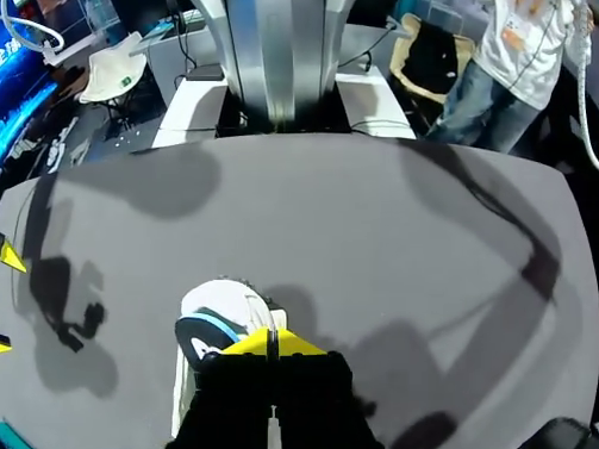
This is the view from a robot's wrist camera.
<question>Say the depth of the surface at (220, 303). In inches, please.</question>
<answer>Roughly 5.9 inches</answer>
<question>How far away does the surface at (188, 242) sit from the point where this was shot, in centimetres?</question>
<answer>Roughly 29.7 centimetres</answer>
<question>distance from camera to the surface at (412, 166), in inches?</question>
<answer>Roughly 14.2 inches</answer>
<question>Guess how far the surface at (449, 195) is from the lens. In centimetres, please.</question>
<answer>Roughly 33.7 centimetres</answer>
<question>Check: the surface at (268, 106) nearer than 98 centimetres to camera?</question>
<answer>Yes</answer>
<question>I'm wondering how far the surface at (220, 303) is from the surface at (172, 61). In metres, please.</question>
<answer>Roughly 1.081 metres</answer>
